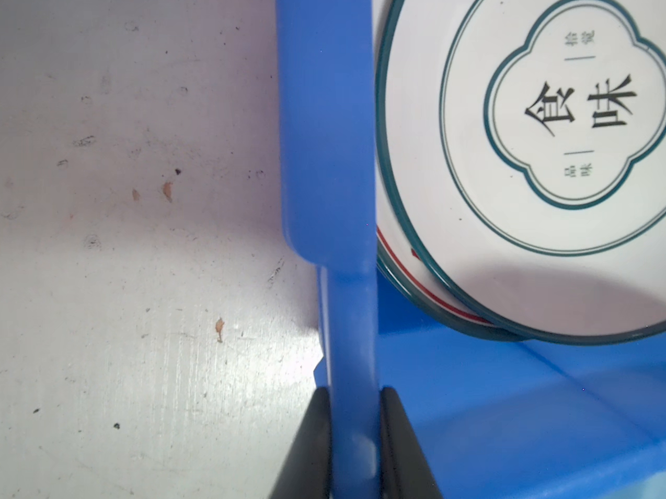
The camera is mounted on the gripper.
The distance separating the green-rimmed plate at 582,119 from the fingertips is 6.1 inches.
